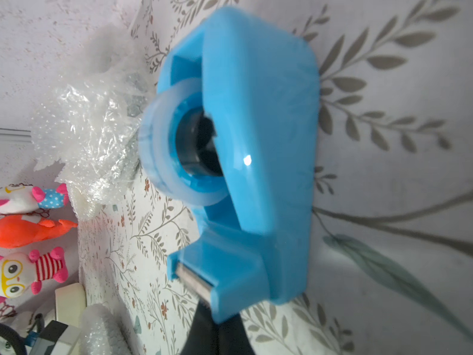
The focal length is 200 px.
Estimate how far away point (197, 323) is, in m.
0.07
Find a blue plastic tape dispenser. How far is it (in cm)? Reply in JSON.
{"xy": [228, 133], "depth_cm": 6.0}
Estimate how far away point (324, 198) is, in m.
0.08
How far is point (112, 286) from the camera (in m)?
0.35
